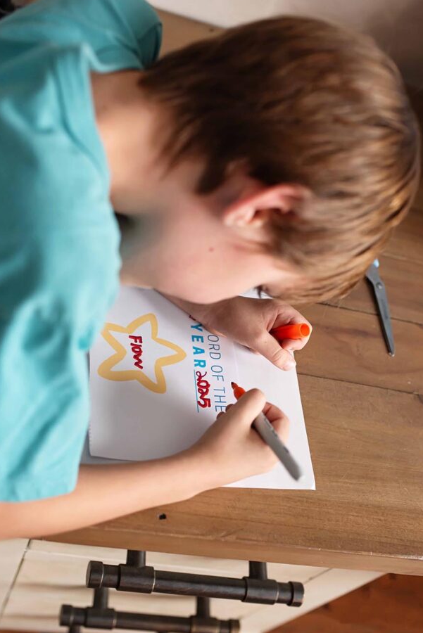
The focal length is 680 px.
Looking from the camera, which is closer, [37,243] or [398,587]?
[37,243]

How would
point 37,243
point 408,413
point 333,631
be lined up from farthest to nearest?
point 333,631
point 408,413
point 37,243

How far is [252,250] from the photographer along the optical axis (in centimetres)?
55

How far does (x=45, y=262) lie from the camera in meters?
0.46

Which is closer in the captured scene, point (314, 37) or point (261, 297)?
point (314, 37)

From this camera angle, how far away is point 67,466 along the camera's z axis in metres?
0.54

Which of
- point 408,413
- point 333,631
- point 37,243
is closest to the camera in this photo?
point 37,243

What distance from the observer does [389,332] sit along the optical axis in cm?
86

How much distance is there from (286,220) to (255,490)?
28 centimetres

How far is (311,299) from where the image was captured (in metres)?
0.66

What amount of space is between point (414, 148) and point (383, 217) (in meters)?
0.06

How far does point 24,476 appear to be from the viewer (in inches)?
20.6

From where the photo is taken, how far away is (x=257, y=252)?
0.55 metres

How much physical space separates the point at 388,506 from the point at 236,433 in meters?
0.19

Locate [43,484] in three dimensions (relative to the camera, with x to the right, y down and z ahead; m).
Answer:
(-0.13, 0.13, 0.53)

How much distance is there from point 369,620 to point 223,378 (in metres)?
0.93

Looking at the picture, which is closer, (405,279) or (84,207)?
(84,207)

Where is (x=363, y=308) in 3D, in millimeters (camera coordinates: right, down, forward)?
(195, -10, 874)

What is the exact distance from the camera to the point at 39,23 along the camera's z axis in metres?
0.57

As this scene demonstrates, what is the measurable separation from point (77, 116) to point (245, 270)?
19 centimetres

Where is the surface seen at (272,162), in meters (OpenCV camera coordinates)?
(0.04, -0.11, 0.48)

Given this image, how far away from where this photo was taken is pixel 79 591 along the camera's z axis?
0.92 metres

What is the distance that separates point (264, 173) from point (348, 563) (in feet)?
1.34
